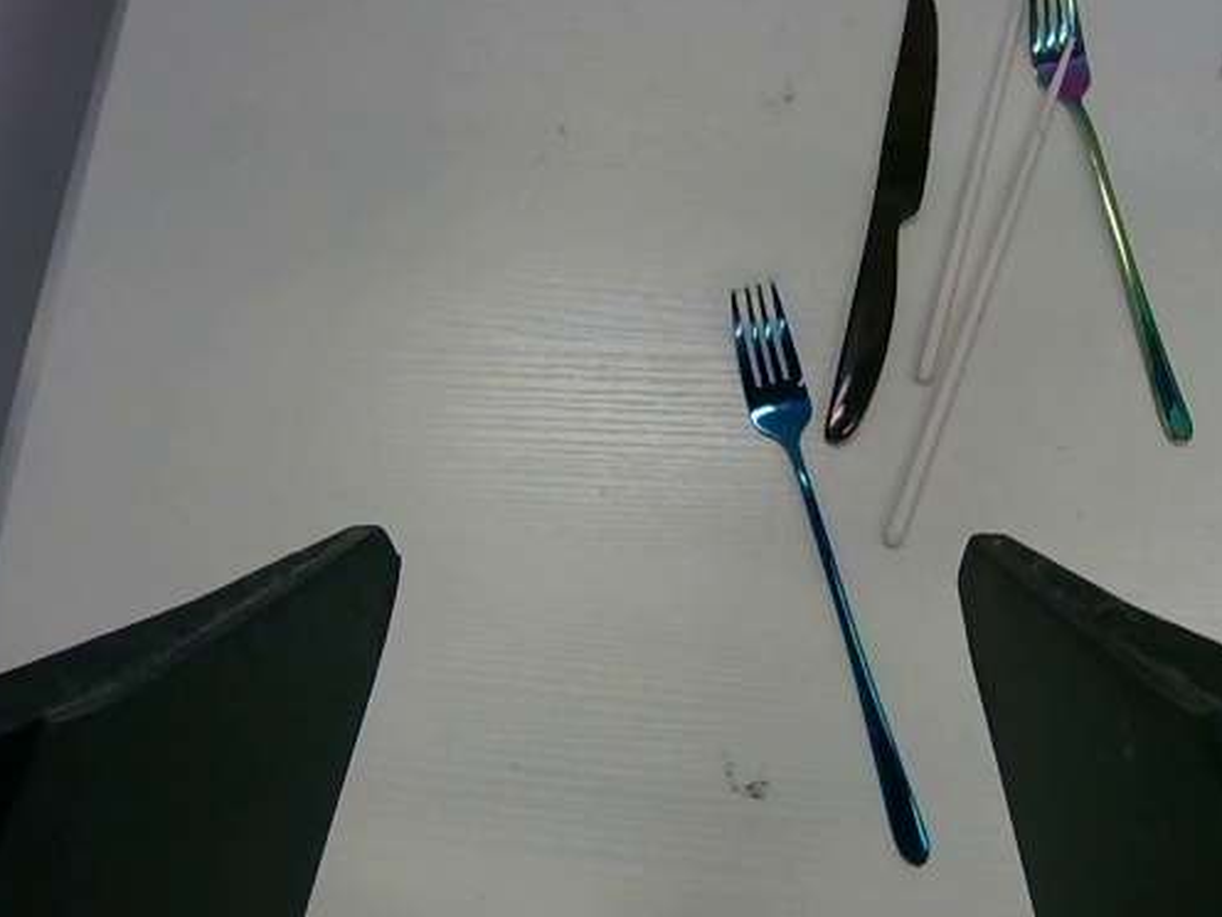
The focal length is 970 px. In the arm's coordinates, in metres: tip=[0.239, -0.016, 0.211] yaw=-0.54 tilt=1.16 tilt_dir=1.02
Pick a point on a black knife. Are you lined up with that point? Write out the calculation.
Black knife: at (888, 205)
Spot straight below the gripper: (685, 643)
Error right in the picture ≈ 0.079 m
Error up in the picture ≈ 0.172 m
Picture right, in the arm's axes = (cos(yaw), sin(yaw)) = (cos(-0.54), sin(-0.54)) = (0.858, -0.514)
Picture up, in the arm's axes = (-sin(yaw), cos(yaw)) = (0.514, 0.858)
Move = error right × picture right + error up × picture up = 0.079 × (0.858, -0.514) + 0.172 × (0.514, 0.858) = (0.156, 0.107) m
Goal = tip + move = (0.239, -0.016) + (0.156, 0.107) = (0.395, 0.091) m
Length of the move = √(0.156² + 0.107²) = 0.189 m
Lined up (within 0.02 m)? 0.189 ≥ 0.02, so no
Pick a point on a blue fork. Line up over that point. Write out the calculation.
Blue fork: at (826, 578)
Spot straight below the gripper: (685, 643)
Error right in the picture ≈ 0.051 m
Error up in the picture ≈ 0.025 m
Picture right, in the arm's axes = (cos(yaw), sin(yaw)) = (cos(-0.54), sin(-0.54)) = (0.858, -0.514)
Picture up, in the arm's axes = (-sin(yaw), cos(yaw)) = (0.514, 0.858)
Move = error right × picture right + error up × picture up = 0.051 × (0.858, -0.514) + 0.025 × (0.514, 0.858) = (0.057, -0.005) m
Goal = tip + move = (0.239, -0.016) + (0.057, -0.005) = (0.296, -0.021) m
Length of the move = √(0.057² + (-0.005)²) = 0.057 m
Lined up before moving (within 0.02 m)? 0.057 ≥ 0.02, so no
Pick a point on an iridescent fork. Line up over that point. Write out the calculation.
Iridescent fork: at (1109, 193)
Spot straight below the gripper: (685, 643)
Error right in the picture ≈ 0.170 m
Error up in the picture ≈ 0.180 m
Picture right, in the arm's axes = (cos(yaw), sin(yaw)) = (cos(-0.54), sin(-0.54)) = (0.858, -0.514)
Picture up, in the arm's axes = (-sin(yaw), cos(yaw)) = (0.514, 0.858)
Move = error right × picture right + error up × picture up = 0.170 × (0.858, -0.514) + 0.180 × (0.514, 0.858) = (0.238, 0.067) m
Goal = tip + move = (0.239, -0.016) + (0.238, 0.067) = (0.477, 0.051) m
Length of the move = √(0.238² + 0.067²) = 0.247 m
Lined up before moving (within 0.02 m)? 0.247 ≥ 0.02, so no
